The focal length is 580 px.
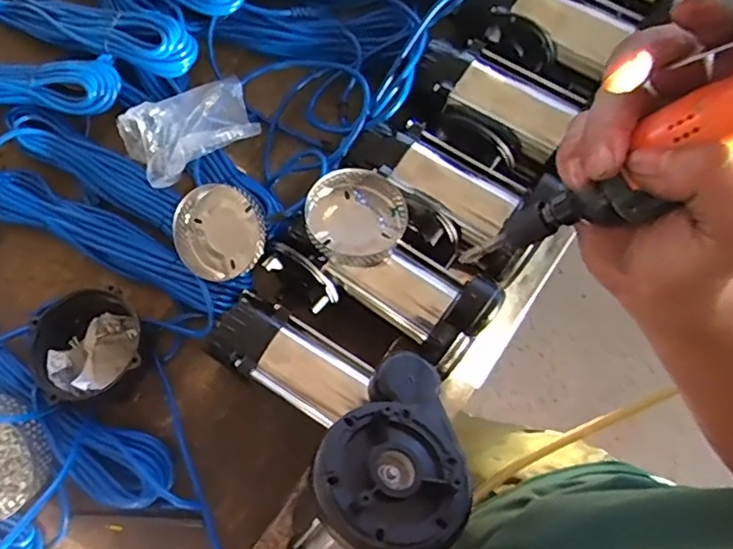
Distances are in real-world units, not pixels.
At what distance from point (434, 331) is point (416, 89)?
28.7 cm

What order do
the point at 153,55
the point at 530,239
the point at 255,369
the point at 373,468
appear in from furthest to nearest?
the point at 153,55 → the point at 255,369 → the point at 373,468 → the point at 530,239

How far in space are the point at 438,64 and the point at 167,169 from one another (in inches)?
13.62

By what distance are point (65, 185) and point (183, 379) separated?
319mm

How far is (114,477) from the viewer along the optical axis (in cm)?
60.8

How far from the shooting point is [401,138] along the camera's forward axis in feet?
2.324

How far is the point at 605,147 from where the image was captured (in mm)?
266

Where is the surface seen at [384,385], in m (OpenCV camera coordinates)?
(0.012, 0.096, 0.506)

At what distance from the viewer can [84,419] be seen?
62.1cm

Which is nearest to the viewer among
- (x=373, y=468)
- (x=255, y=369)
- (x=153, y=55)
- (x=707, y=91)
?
(x=707, y=91)

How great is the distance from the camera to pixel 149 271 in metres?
0.676

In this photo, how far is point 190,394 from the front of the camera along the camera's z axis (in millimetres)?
679

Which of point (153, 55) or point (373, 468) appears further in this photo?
point (153, 55)

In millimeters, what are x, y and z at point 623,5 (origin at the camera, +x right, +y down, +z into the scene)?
(301, -324, 775)

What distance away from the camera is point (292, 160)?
72.5 centimetres

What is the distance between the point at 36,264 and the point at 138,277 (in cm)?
13.6

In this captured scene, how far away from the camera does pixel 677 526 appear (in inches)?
14.96

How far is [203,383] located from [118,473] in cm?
14.1

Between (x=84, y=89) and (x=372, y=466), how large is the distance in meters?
0.568

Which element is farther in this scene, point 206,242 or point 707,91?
point 206,242

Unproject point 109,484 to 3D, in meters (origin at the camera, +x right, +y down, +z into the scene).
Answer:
(-0.288, 0.235, 0.607)

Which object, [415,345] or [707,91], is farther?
[415,345]

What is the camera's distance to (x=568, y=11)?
0.782 metres
